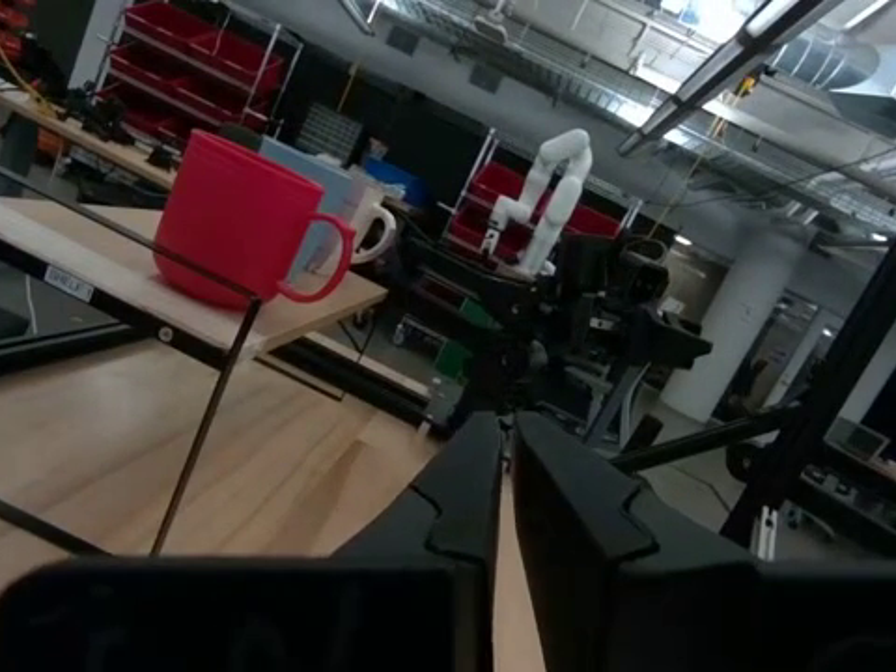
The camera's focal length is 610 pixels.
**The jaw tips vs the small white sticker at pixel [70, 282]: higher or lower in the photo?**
Lower

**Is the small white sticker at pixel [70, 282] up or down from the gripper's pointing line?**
Down

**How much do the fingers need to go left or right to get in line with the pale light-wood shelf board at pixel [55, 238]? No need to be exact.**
Left 25 centimetres

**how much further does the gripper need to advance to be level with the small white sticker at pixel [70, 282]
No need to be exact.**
21 centimetres

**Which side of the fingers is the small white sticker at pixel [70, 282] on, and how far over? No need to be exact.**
Left 22 centimetres

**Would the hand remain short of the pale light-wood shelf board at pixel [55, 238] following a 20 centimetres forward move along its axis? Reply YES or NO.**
YES

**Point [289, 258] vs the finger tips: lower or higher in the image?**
Higher

